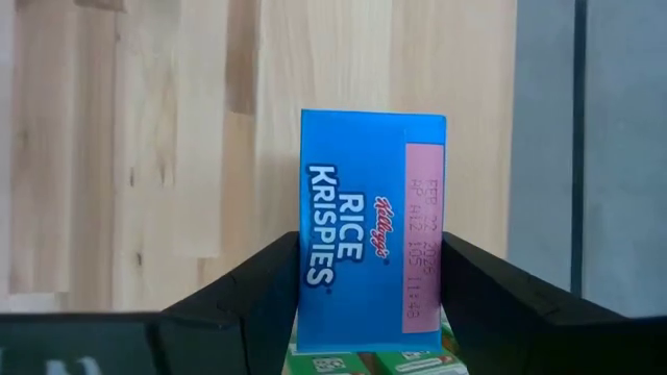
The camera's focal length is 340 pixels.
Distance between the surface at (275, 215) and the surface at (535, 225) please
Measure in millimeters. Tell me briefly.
1606 millimetres or so.

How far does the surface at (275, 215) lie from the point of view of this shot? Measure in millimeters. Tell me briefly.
Depth: 213 millimetres.

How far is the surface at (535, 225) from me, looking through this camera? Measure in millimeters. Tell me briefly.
About 1513 millimetres from the camera.

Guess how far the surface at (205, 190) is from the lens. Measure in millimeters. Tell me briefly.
About 338 millimetres from the camera.

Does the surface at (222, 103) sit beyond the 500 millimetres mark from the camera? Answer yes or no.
no

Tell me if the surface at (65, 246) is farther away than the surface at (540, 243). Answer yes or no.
no

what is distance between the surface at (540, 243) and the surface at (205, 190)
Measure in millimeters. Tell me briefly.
~1607 millimetres

